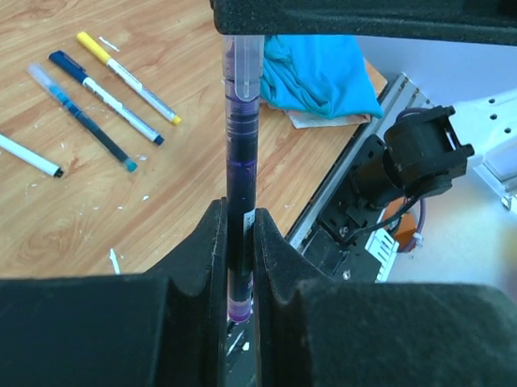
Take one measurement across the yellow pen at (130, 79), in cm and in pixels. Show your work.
Real size ≈ 14.0 cm
Edges: (79, 34), (178, 122)
Size in pixels = sqrt((178 - 79)^2 + (122 - 34)^2) = 132 px
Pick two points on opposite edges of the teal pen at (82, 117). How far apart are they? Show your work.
Real size ≈ 14.3 cm
Edges: (30, 65), (135, 169)
Size in pixels = sqrt((135 - 30)^2 + (169 - 65)^2) = 148 px
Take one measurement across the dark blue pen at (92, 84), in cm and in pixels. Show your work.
Real size ≈ 14.0 cm
Edges: (53, 52), (162, 141)
Size in pixels = sqrt((162 - 53)^2 + (141 - 52)^2) = 141 px
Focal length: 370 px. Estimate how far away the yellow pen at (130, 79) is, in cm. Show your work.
Depth = focal length * real size / size in pixels = 370 * 14.0 / 132 = 39.2 cm
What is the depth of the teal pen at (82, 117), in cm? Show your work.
Depth = focal length * real size / size in pixels = 370 * 14.3 / 148 = 35.8 cm
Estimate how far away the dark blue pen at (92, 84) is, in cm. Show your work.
Depth = focal length * real size / size in pixels = 370 * 14.0 / 141 = 36.7 cm
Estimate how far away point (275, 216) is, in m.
0.420
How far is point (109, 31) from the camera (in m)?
0.421
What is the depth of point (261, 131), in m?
0.465
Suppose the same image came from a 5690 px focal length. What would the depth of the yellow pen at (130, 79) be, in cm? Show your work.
Depth = focal length * real size / size in pixels = 5690 * 14.0 / 132 = 603.5 cm
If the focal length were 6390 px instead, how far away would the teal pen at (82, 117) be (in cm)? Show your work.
Depth = focal length * real size / size in pixels = 6390 * 14.3 / 148 = 617.4 cm
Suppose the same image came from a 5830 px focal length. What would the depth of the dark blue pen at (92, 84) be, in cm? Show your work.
Depth = focal length * real size / size in pixels = 5830 * 14.0 / 141 = 578.9 cm
